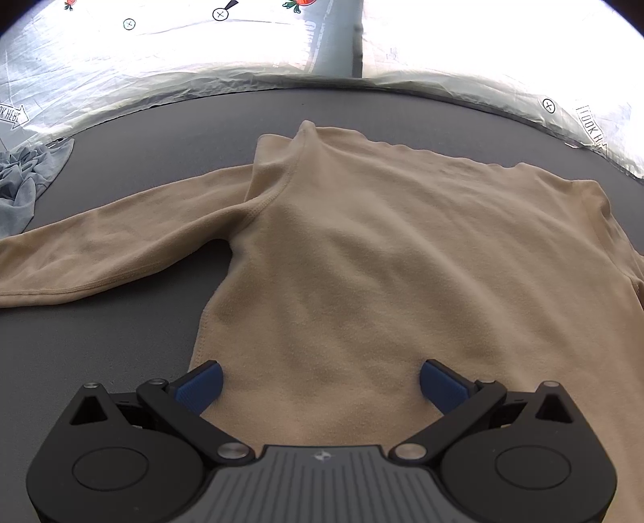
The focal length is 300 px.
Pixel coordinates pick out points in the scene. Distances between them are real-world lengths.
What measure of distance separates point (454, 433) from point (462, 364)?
91 mm

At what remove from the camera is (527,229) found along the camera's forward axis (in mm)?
204

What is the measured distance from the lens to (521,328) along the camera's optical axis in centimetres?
15.6

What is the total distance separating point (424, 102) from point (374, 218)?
1.051ft

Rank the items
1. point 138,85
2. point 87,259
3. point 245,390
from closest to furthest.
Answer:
point 245,390
point 87,259
point 138,85

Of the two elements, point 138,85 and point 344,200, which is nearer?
point 344,200

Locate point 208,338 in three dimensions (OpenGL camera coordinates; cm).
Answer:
(-6.0, -2.4, -14.9)

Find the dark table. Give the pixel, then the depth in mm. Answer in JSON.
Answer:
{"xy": [100, 342], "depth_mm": 161}

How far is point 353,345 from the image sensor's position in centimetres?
14.9

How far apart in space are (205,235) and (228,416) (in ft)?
0.376

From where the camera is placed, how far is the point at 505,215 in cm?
21.2

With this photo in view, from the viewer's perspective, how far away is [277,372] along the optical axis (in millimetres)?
143

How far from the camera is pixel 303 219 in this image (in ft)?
0.610

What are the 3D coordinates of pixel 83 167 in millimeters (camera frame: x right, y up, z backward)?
(-354, 188, -310)

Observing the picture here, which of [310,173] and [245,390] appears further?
[310,173]

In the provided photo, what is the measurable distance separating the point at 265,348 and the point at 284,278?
0.042 m

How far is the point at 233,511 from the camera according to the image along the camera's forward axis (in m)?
0.042

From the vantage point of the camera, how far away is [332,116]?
1.072 feet
